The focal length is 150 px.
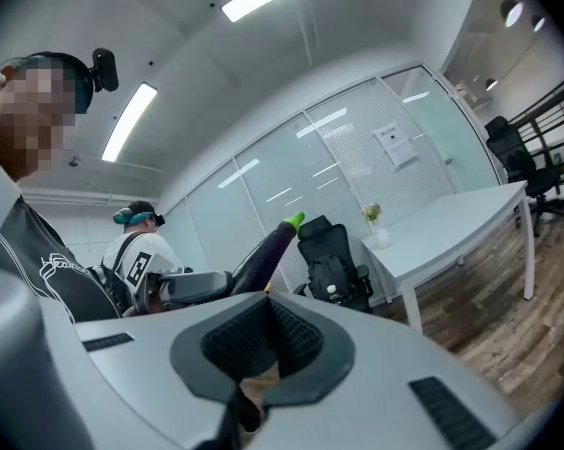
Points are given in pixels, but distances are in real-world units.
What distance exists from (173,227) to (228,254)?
139.6 centimetres

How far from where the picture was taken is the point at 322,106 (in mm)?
1567

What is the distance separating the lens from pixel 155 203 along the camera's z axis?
2.618m

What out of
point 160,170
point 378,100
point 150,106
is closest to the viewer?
point 378,100

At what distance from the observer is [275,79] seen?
1715 millimetres

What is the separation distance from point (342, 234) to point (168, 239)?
300.9cm

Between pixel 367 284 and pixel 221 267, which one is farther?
pixel 221 267

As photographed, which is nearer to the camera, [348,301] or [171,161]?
[348,301]

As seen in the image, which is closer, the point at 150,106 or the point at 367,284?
the point at 367,284

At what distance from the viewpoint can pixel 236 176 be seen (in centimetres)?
196.2

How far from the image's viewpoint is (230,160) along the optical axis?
6.510 ft

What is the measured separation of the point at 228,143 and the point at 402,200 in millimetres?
2351

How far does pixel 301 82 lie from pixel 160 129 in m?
2.482

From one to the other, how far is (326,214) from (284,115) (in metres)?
1.401

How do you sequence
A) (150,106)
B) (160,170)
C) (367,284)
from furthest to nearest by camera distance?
(160,170) > (150,106) > (367,284)

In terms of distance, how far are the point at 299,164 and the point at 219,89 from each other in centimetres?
204.7

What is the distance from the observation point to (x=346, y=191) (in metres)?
1.545

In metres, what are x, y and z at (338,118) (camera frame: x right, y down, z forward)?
(0.682, -1.258, 1.519)

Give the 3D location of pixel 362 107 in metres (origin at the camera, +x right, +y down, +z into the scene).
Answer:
(0.981, -1.394, 1.419)

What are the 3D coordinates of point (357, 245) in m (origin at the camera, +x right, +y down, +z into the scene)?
(0.802, 0.221, 1.530)

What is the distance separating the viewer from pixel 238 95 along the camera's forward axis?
1.905 m

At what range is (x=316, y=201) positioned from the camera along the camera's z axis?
164.9 centimetres

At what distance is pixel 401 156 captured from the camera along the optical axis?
1.324 meters
